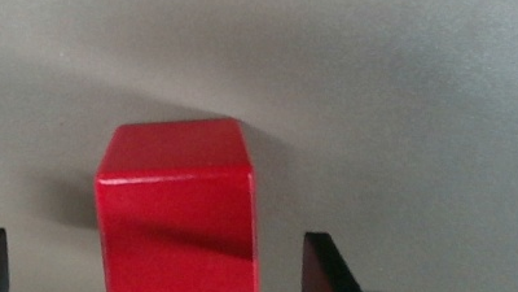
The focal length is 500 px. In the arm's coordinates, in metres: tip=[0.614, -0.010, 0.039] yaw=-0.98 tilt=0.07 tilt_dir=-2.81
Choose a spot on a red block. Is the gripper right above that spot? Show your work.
Red block: pixel (174, 183)
Where the gripper would land: (156, 263)
Offset right in the picture ≈ 0.007 m
Offset up in the picture ≈ 0.032 m
Picture right, in the arm's axes = (cos(yaw), sin(yaw)) = (cos(-0.98), sin(-0.98)) = (0.557, -0.830)
Picture up, in the arm's axes = (-sin(yaw), cos(yaw)) = (0.830, 0.557)
Move = offset right × picture right + offset up × picture up = 0.007 × (0.557, -0.830) + 0.032 × (0.830, 0.557) = (0.030, 0.012) m
Target = tip + move = (0.614, -0.010) + (0.030, 0.012) = (0.644, 0.002) m
Distance to move = √(0.030² + 0.012²) = 0.032 m
Lined up (within 0.02 m)? 0.032 ≥ 0.02, so no
